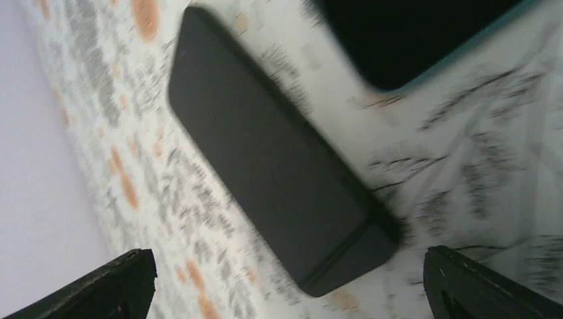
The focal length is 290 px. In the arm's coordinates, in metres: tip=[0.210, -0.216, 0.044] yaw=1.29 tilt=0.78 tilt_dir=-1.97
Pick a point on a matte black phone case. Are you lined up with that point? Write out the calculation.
Matte black phone case: at (329, 229)
Spot straight below the gripper: (339, 226)
Error right in the picture: about -0.005 m
Error up in the picture: about -0.002 m
Picture right, in the arm's axes = (cos(yaw), sin(yaw)) = (cos(1.29), sin(1.29)) = (0.277, 0.961)
Picture up, in the arm's axes = (-sin(yaw), cos(yaw)) = (-0.961, 0.277)
Move = error right * picture right + error up * picture up = -0.005 * (0.277, 0.961) + (-0.002) * (-0.961, 0.277) = (0.001, -0.005) m
Target = tip + move = (0.210, -0.216) + (0.001, -0.005) = (0.211, -0.221) m
Distance to move = sqrt(0.001^2 + (-0.005)^2) = 0.005 m
Lined up (within 0.02 m)? 0.005 < 0.02, so yes
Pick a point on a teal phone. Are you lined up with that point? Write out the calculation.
Teal phone: at (400, 36)
Spot straight below the gripper: (339, 226)
Error right in the picture: about 0.015 m
Error up in the picture: about 0.069 m
Picture right, in the arm's axes = (cos(yaw), sin(yaw)) = (cos(1.29), sin(1.29)) = (0.277, 0.961)
Picture up, in the arm's axes = (-sin(yaw), cos(yaw)) = (-0.961, 0.277)
Move = error right * picture right + error up * picture up = 0.015 * (0.277, 0.961) + 0.069 * (-0.961, 0.277) = (-0.062, 0.034) m
Target = tip + move = (0.210, -0.216) + (-0.062, 0.034) = (0.148, -0.182) m
Distance to move = sqrt((-0.062)^2 + 0.034^2) = 0.071 m
Lined up (within 0.02 m)? 0.071 >= 0.02, so no
